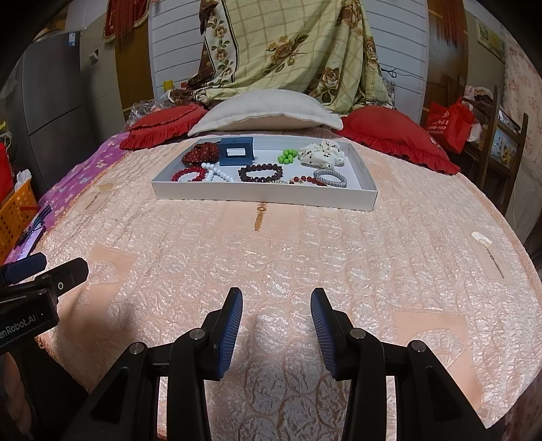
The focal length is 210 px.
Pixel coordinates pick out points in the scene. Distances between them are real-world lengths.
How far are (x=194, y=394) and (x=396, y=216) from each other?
307 mm

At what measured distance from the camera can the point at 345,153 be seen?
0.41 m

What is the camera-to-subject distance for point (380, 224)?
25.0cm

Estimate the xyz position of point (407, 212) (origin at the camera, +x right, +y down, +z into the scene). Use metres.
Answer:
(0.204, -0.042, 0.268)

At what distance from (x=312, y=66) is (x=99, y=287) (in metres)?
1.08

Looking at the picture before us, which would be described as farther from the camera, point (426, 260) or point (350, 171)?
point (350, 171)

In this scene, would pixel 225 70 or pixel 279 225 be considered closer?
pixel 279 225

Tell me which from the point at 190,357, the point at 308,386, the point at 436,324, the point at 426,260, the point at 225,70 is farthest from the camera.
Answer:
the point at 225,70

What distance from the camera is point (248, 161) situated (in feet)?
1.19

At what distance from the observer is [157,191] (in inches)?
11.47

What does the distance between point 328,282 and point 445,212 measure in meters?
0.28

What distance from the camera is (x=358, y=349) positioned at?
67 mm

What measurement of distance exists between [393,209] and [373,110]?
462 millimetres

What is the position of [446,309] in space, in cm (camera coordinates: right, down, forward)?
(18.3, 7.3, 15.4)

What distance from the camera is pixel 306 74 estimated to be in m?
0.73

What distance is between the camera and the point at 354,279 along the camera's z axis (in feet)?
0.62

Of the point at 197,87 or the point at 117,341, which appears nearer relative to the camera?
the point at 117,341

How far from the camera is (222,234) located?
0.781ft

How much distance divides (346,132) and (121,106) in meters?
1.63

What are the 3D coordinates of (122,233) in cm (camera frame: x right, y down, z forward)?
(-21.5, -1.0, 24.2)

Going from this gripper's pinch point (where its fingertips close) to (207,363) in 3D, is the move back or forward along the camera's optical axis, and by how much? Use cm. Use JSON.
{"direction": "back", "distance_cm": 6.5}

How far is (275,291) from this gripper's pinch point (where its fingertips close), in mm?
56

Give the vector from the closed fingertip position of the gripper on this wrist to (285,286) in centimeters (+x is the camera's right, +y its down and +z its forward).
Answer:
(1.0, 0.5, 5.8)

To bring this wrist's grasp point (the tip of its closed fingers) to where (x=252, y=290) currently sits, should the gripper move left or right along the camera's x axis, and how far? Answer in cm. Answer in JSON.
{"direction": "left", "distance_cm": 2.0}

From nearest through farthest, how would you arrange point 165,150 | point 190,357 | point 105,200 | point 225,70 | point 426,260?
point 190,357 → point 426,260 → point 105,200 → point 165,150 → point 225,70

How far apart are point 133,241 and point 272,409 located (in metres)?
0.25

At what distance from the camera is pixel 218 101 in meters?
0.81
